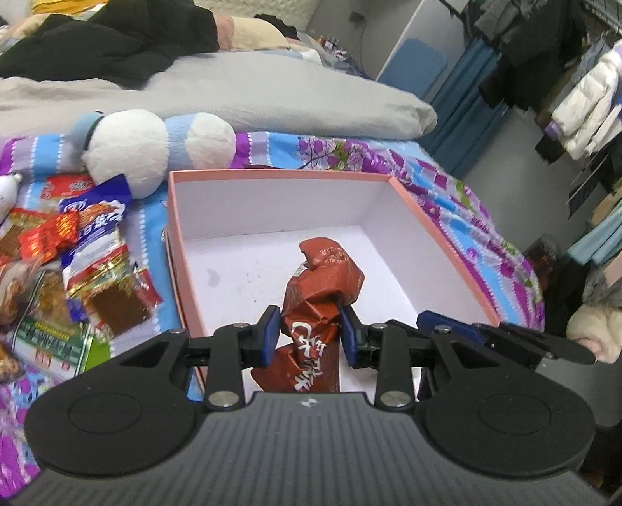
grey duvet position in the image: (233, 97)
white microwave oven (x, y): not found
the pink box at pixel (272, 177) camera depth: 0.344 m
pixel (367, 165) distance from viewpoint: 0.607 m
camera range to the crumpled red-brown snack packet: 0.137 m
